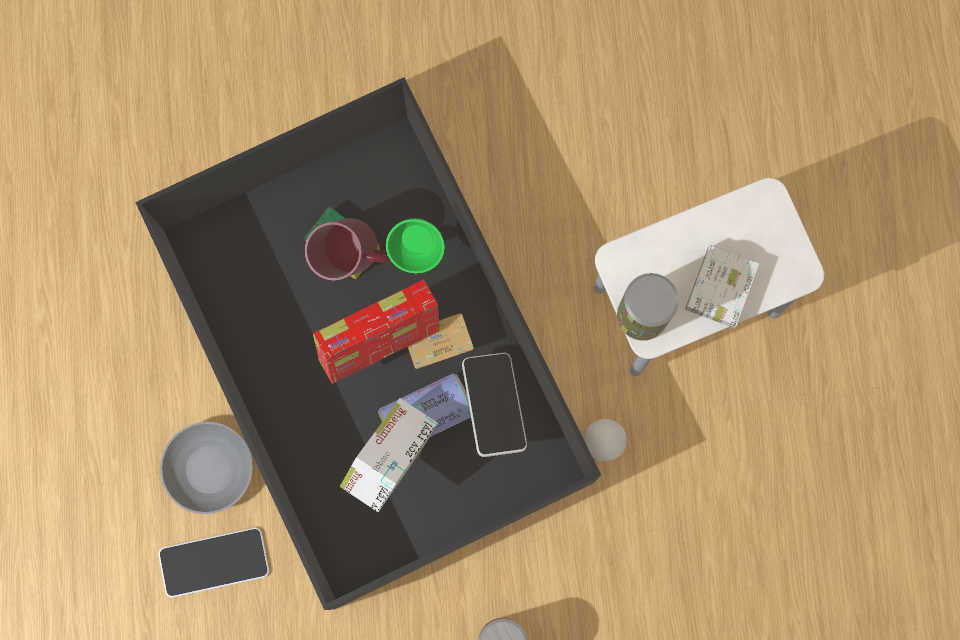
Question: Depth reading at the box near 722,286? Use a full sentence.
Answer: Looking through the camera, the box near 722,286 is about 7.1 ft away.

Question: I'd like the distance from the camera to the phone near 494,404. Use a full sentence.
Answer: In this image, the depth of the phone near 494,404 is roughly 7.7 ft.

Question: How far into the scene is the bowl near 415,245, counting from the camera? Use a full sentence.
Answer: From the lens, the bowl near 415,245 is about 7.7 ft away.

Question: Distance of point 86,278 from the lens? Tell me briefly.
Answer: Along the camera's viewing axis, point 86,278 is 8.1 ft out.

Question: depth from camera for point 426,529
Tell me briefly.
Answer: The depth at point 426,529 is 7.9 ft.

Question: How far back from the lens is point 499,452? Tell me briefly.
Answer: The distance between the lens and point 499,452 is 7.7 ft.

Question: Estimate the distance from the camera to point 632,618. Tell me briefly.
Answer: The depth of point 632,618 is 7.8 ft.

